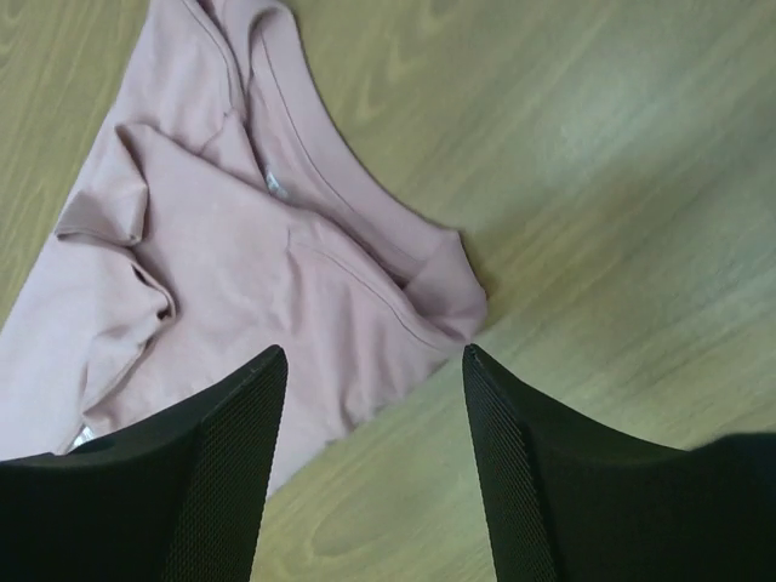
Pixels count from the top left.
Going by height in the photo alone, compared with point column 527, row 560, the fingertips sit higher.
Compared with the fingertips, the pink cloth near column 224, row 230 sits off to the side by 3.2 inches left.
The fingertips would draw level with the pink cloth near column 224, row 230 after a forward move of 4.2 inches.
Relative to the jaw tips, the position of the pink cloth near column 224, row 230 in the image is higher.
